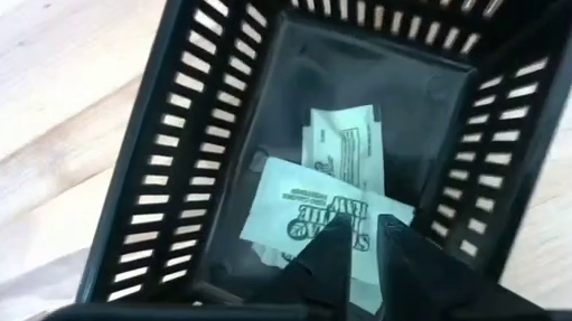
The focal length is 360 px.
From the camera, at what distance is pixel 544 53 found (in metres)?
0.094

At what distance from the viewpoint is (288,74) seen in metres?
0.156

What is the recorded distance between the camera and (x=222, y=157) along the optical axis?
156mm

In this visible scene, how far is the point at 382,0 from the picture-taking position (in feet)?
0.403

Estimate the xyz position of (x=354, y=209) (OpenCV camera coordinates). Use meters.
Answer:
(0.028, 0.020, 0.144)

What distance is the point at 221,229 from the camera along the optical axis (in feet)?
0.538

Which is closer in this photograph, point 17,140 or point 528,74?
point 528,74

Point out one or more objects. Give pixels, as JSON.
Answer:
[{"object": "black tray", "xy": [169, 140]}]

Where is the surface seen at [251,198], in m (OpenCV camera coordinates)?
(-0.015, 0.017, 0.160)

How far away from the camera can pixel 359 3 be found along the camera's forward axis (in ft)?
0.427

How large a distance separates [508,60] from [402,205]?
0.064 metres

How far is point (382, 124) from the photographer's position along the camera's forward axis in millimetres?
147

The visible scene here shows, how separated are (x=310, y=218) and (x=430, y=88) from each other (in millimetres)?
72

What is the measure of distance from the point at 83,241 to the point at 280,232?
0.100 meters

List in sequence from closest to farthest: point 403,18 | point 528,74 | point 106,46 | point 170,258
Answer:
point 528,74
point 403,18
point 170,258
point 106,46

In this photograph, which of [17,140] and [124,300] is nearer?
[124,300]

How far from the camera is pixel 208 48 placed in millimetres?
151

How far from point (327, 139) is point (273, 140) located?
2.4 cm
